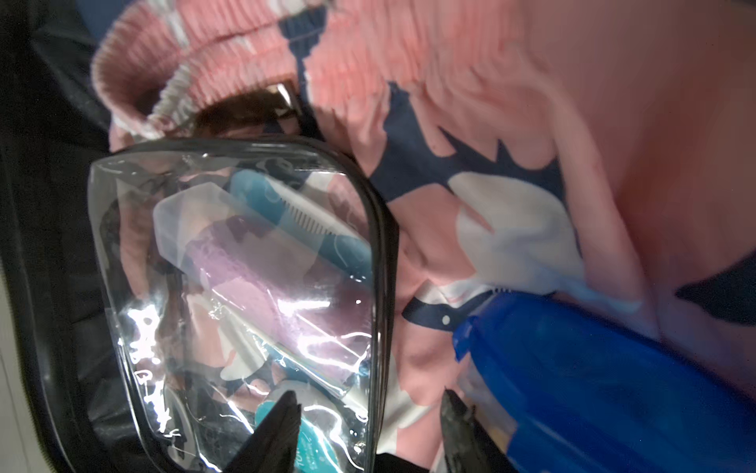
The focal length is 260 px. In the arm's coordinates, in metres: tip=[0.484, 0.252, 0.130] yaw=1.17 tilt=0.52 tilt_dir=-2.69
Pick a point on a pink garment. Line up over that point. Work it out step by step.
Pink garment: at (434, 61)
Spot straight below the gripper: (387, 364)
Gap right in the image ≈ 0.021 m
Gap up in the image ≈ 0.104 m
Image right, in the arm's axes = (cos(yaw), sin(yaw)) = (cos(1.17), sin(1.17)) = (0.390, 0.921)
Image up, in the arm's axes = (-sin(yaw), cos(yaw)) = (-0.921, 0.390)
Move = gap right · image right + gap up · image up = 0.021 · (0.390, 0.921) + 0.104 · (-0.921, 0.390) = (-0.088, 0.060) m
Target = tip + move = (0.484, 0.252) + (-0.088, 0.060) = (0.396, 0.312) m
Distance to move = √((-0.088)² + 0.060²) = 0.107 m
Lined up to begin with (within 0.02 m)? 0.107 ≥ 0.02, so no
